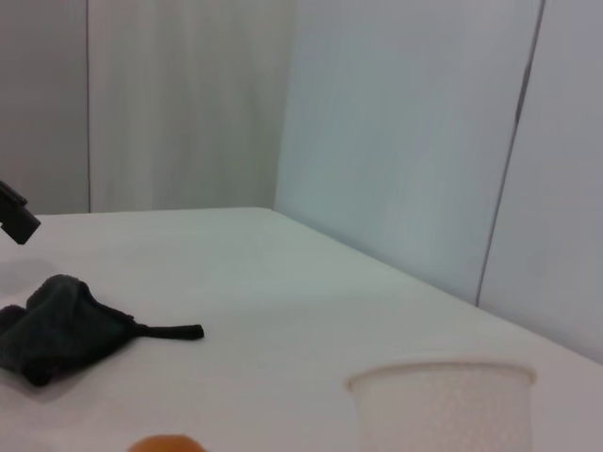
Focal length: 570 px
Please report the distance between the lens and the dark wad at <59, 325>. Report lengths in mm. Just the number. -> 363
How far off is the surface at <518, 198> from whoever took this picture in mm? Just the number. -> 522
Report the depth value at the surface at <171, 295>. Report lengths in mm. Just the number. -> 492
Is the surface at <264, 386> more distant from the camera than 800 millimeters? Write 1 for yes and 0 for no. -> 0
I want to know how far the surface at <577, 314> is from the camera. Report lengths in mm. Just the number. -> 482
